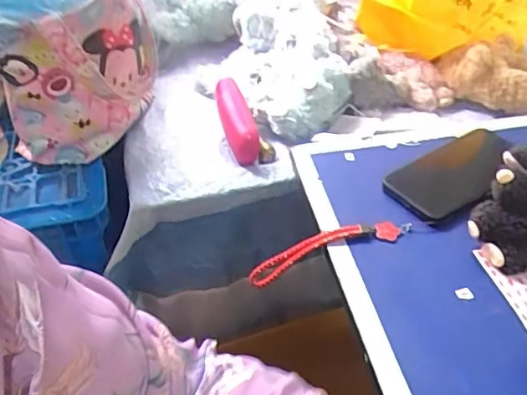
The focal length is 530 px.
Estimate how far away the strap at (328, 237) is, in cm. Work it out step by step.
Endpoints: (248, 278), (411, 223)
Actual size ≈ 16.6 cm
Size in the image = √((411 - 248)² + (278 - 223)²) = 172 px
Depth = focal length × actual size / size in the image = 530 × 16.6 / 172 = 51.2 cm
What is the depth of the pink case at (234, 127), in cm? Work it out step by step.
Endpoints: (223, 79), (252, 165)
Actual size ≈ 11.3 cm
Size in the image = √((252 - 223)² + (165 - 79)²) = 91 px
Depth = focal length × actual size / size in the image = 530 × 11.3 / 91 = 65.8 cm
